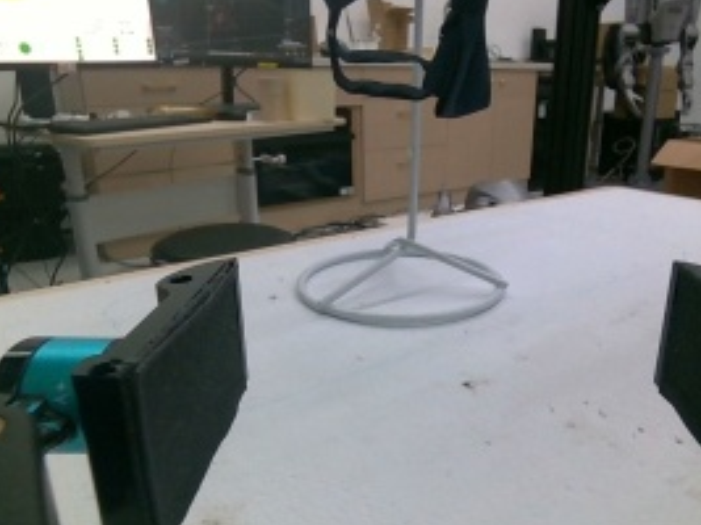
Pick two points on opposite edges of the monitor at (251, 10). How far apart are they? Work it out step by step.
Physical span: about 50.5 cm
Endpoints: (153, 10), (308, 10)
Span in pixels = 308 - 153 = 155 px
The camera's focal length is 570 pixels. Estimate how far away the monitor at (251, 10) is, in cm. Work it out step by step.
Depth = focal length * physical span / span in pixels = 570 * 50.5 / 155 = 185.7 cm
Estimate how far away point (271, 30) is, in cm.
191.1
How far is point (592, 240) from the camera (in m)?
0.49
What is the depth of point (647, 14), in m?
3.23
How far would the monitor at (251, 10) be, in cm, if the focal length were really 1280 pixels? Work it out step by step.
Depth = focal length * physical span / span in pixels = 1280 * 50.5 / 155 = 417.0 cm
